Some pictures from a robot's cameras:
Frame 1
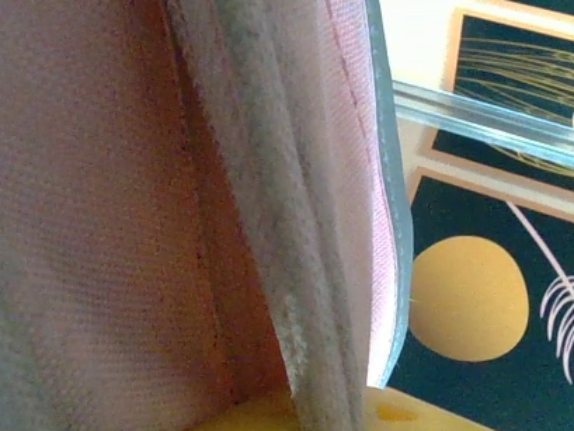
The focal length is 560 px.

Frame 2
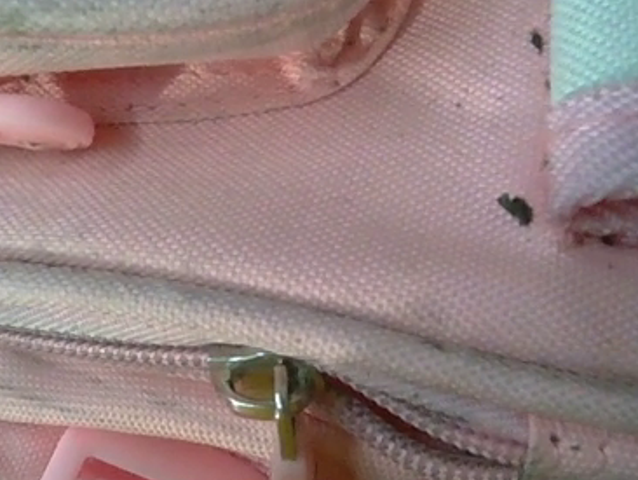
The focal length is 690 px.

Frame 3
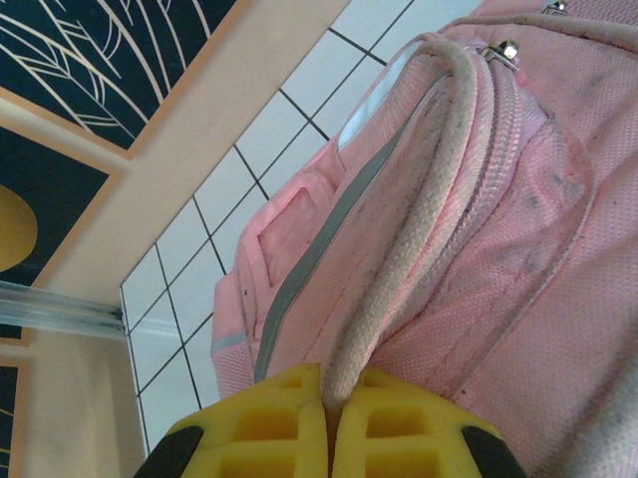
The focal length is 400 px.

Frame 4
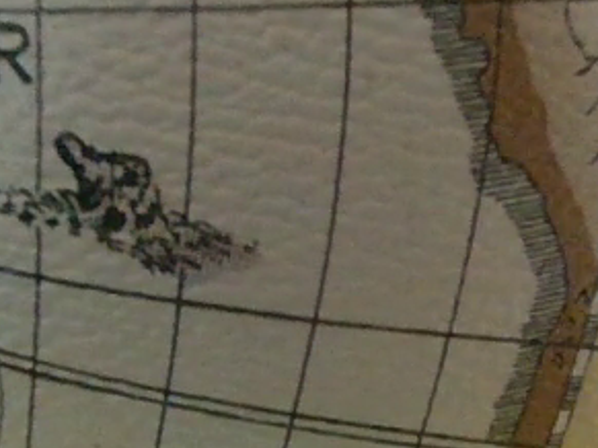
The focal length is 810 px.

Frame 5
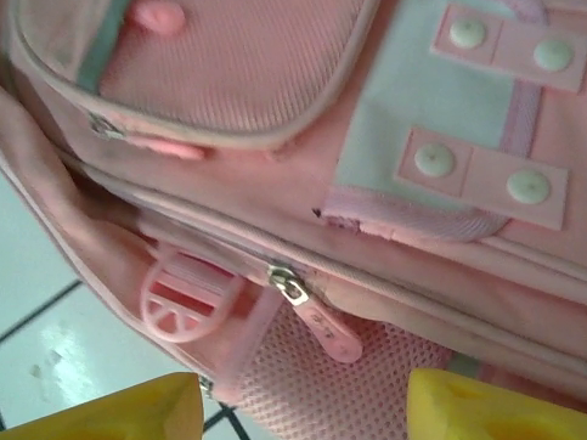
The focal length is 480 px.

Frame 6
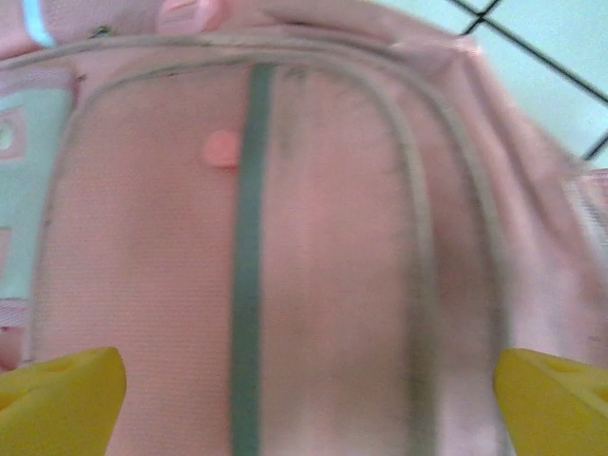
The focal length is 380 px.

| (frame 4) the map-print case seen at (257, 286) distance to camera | 5.9 centimeters. |
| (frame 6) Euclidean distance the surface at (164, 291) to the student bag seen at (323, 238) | 5.8 centimeters. |
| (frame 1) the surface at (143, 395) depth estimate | 7.9 centimeters. |
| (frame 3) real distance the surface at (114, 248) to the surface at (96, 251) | 2.5 centimeters. |
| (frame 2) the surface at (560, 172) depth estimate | 7.4 centimeters. |
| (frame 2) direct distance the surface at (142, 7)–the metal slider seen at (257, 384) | 4.3 centimeters. |
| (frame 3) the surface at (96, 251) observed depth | 57.5 centimeters. |
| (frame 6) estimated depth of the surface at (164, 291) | 12.7 centimeters. |
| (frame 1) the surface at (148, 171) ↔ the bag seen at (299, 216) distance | 2.3 centimeters. |
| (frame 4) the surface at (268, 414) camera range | 5.9 centimeters. |
